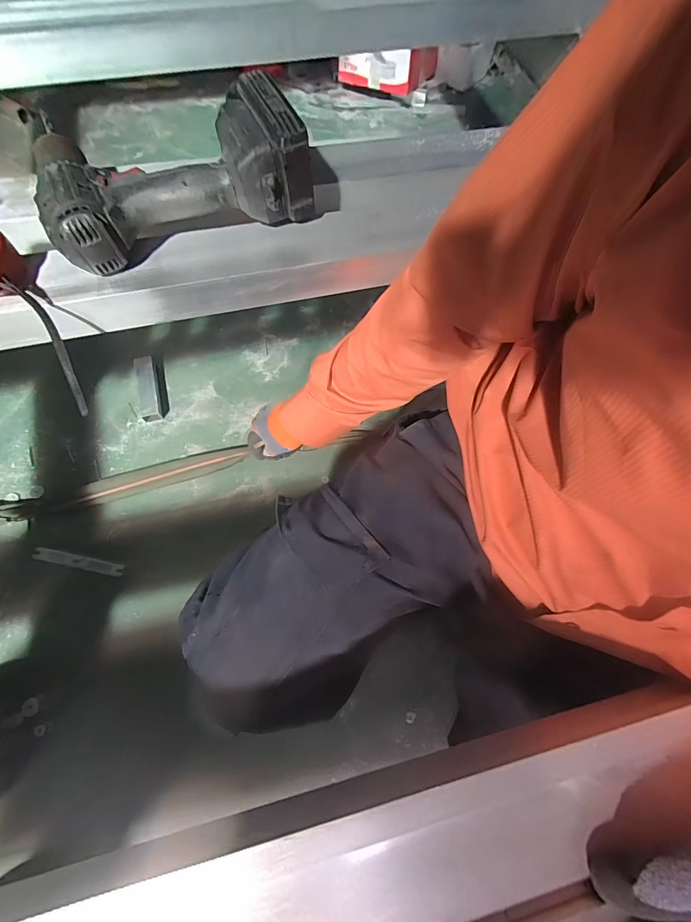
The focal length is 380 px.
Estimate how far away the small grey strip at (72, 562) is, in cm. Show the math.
Opposite edges: (34, 552), (123, 572)
Physical size across the view ≈ 18.5 cm
Size in the image = sqrt((123 - 34)^2 + (572 - 552)^2) = 91 px
Distance from the camera = focal length * physical size / size in the image = 380 * 18.5 / 91 = 77.3 cm
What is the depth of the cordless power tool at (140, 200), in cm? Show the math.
Opposite edges: (34, 199), (309, 150)
Physical size across the view ≈ 24.8 cm
Size in the image = sqrt((309 - 34)^2 + (199 - 150)^2) = 279 px
Distance from the camera = focal length * physical size / size in the image = 380 * 24.8 / 279 = 33.8 cm
